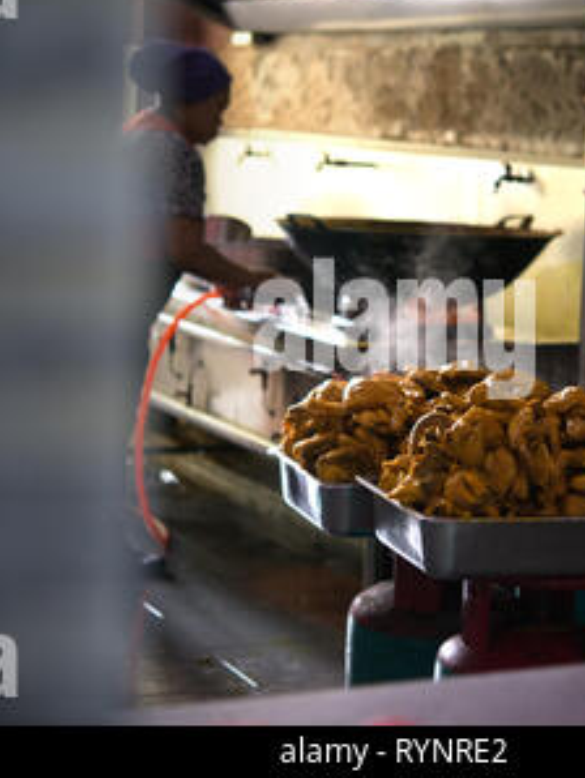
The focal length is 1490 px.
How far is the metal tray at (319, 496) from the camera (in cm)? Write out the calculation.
Endpoints: (279, 482), (373, 521)
True size ≈ 16.1 cm
Size in pixels = √((373 − 279)² + (521 − 482)²) = 102 px
Distance from the camera = focal length × true size ÷ size in pixels = 1490 × 16.1 ÷ 102 = 235.2 cm
